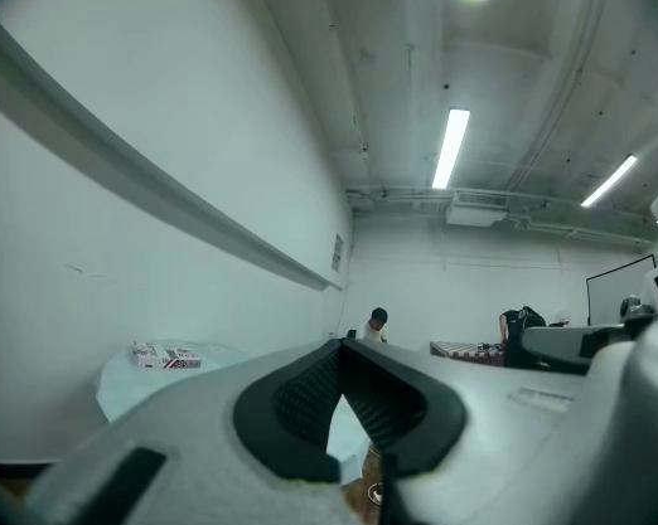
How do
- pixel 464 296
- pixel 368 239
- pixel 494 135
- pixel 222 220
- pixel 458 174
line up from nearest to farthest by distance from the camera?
pixel 222 220 < pixel 494 135 < pixel 458 174 < pixel 464 296 < pixel 368 239

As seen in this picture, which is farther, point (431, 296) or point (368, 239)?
point (368, 239)

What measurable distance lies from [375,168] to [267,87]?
205.5 centimetres

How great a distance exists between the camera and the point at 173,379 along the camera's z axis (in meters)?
0.489

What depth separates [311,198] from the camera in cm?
198.3

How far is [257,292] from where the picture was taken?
1.542 m

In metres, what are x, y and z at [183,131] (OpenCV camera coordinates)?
(-0.674, -0.589, 0.633)

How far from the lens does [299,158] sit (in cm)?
163.1

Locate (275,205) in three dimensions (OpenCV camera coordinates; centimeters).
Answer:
(-41.8, -43.8, 140.7)

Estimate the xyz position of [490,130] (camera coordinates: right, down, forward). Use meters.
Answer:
(2.052, -1.646, 1.621)

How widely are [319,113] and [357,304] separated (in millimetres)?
2969

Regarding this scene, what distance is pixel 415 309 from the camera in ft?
10.114

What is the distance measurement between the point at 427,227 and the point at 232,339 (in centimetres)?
361.0

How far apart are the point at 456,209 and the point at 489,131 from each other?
1294 mm

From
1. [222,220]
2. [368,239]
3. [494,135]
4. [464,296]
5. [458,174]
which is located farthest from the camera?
[368,239]

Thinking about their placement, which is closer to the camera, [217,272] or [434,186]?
[217,272]

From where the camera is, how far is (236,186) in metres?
1.018

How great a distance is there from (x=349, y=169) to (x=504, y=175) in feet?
8.424

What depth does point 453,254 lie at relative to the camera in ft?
10.274

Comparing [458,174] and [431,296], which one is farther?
[431,296]

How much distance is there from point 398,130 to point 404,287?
2505 millimetres

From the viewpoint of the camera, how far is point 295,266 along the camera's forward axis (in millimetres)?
2117

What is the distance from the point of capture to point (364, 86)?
1540mm
